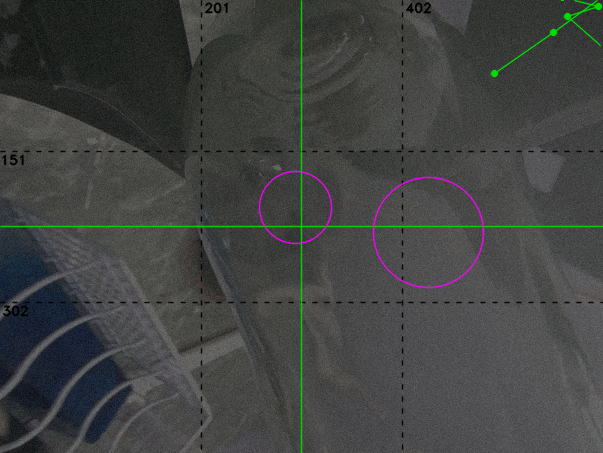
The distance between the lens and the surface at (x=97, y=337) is 31.9 centimetres.
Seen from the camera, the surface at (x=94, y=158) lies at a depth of 36.6 centimetres.
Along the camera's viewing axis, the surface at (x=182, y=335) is 52.5 centimetres out.
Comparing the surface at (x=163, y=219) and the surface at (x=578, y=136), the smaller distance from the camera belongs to the surface at (x=578, y=136).
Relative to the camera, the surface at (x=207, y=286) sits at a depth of 53.8 centimetres.
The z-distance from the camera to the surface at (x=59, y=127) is 33.5 centimetres.
